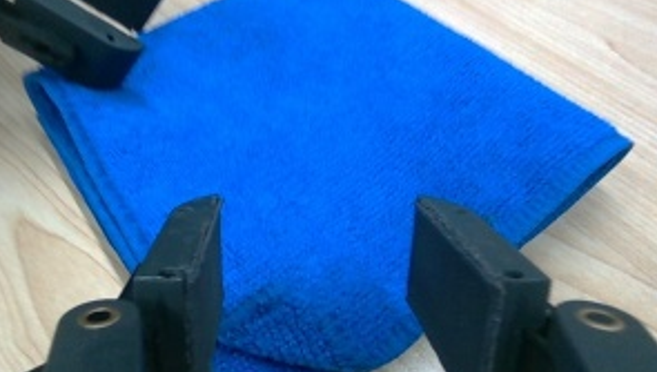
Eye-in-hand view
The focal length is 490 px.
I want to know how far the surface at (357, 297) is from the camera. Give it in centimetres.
Somewhere near 12.6 centimetres.
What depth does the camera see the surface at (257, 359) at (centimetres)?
The camera is 11.7 centimetres from the surface at (257, 359).
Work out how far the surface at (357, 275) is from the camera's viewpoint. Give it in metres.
It's 0.131 metres away.
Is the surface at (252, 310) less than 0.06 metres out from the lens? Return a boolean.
False
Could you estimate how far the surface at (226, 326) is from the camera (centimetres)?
11.1 centimetres, roughly.
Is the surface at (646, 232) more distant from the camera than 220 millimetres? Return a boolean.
False
